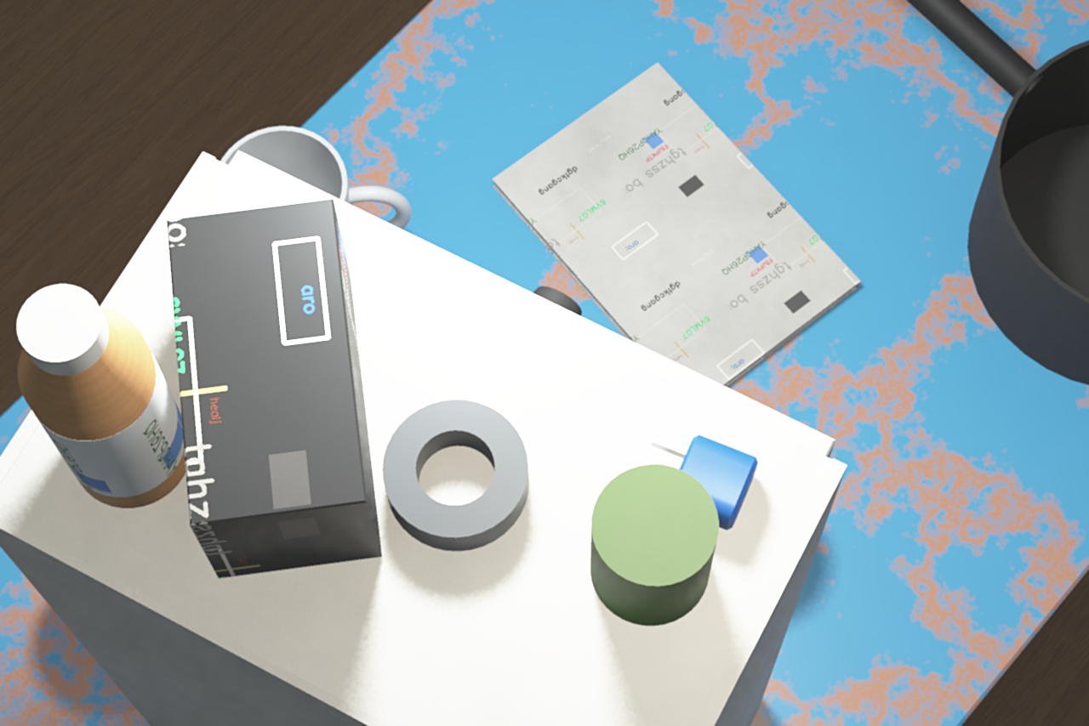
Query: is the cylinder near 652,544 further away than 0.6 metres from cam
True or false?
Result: true
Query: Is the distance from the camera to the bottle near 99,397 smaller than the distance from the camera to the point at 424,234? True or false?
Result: true
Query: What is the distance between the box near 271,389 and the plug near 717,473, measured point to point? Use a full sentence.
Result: A straight line from the box near 271,389 to the plug near 717,473 would be 0.182 metres long.
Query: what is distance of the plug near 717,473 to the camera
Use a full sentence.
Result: The distance between the lens and the plug near 717,473 is 0.862 metres.
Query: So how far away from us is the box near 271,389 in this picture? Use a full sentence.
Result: Measured from the camera, the box near 271,389 is 0.821 metres away.
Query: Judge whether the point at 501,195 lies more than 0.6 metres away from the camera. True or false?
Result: true
